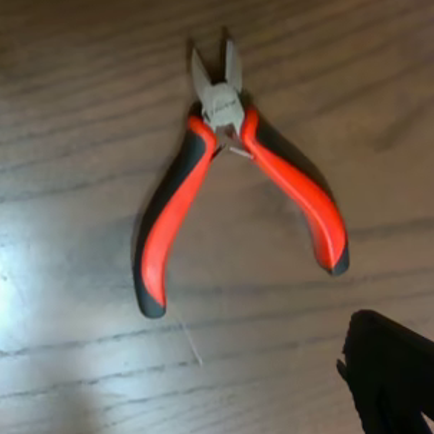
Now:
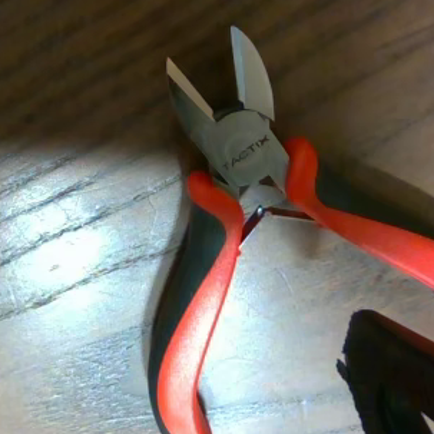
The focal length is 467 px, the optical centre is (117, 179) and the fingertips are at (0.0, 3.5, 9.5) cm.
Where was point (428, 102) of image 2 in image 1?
[316, 108]
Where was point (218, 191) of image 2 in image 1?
[205, 124]
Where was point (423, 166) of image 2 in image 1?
[309, 144]
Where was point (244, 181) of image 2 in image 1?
[219, 122]
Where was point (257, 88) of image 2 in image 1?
[235, 74]
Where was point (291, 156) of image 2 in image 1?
[245, 113]
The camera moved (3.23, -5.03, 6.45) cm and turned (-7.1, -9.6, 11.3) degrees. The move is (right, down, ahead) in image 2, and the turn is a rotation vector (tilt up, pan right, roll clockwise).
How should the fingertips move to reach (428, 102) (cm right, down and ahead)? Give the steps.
Same point in image 1: (316, 108)
Lens distortion: small
Corrected for the turn = (316, 108) rotated by (7.1, 9.6, -11.3) degrees = (398, -13)
Shift in y = -13 - 102 = -115 px
Pixels from centre = -13 - 179 = -192 px
Depth = (focal length * move down - pixels from centre * move ahead) / shift = (467 * (-5.03) - (-192) * 6.45) / (-115) = (-2349.01 - (-1238.4)) / (-115) = -1110.61 / (-115) = 9.7 cm
Right of the camera = (x - centre x) * depth / focal length = (428 - 117) * 9.7 / 467 = 6.5 cm
Down from the camera = (y - centre y) * depth / focal length = (102 - 179) * 9.7 / 467 = -1.6 cm
Offset = (right, down, depth) - fingertips = (6.5, -1.6, 9.7) - (0.0, 3.5, 9.5) = (6.5, -5.1, 0.2) cm
Between the fingers? no
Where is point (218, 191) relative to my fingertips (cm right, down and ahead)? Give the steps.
Same point in image 1: (205, 124)
Lens distortion: small
Corrected for the turn = (205, 124) rotated by (7.1, 9.6, -11.3) degrees = (273, 35)
Shift in y = 35 - 191 = -156 px
Pixels from centre = 35 - 179 = -144 px
Depth = (focal length * move down - pixels from centre * move ahead) / shift = (467 * (-5.03) - (-144) * 6.45) / (-156) = (-2349.01 - (-928.8)) / (-156) = -1420.21 / (-156) = 9.1 cm
Right of the camera = (x - centre x) * depth / focal length = (218 - 117) * 9.1 / 467 = 2.0 cm
Down from the camera = (y - centre y) * depth / focal length = (191 - 179) * 9.1 / 467 = 0.2 cm
Offset = (right, down, depth) - fingertips = (2.0, 0.2, 9.1) - (0.0, 3.5, 9.5) = (2.0, -3.3, -0.4) cm
Between the fingers? no
